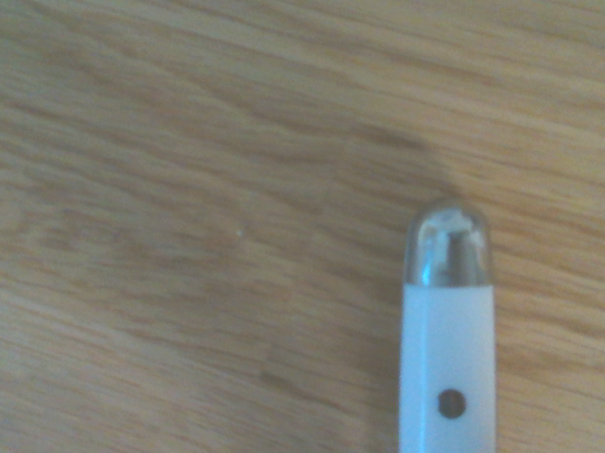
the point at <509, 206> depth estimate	5.6 inches
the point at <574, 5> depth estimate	5.4 inches
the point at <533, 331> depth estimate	5.7 inches
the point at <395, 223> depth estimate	5.6 inches
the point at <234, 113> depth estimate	5.5 inches
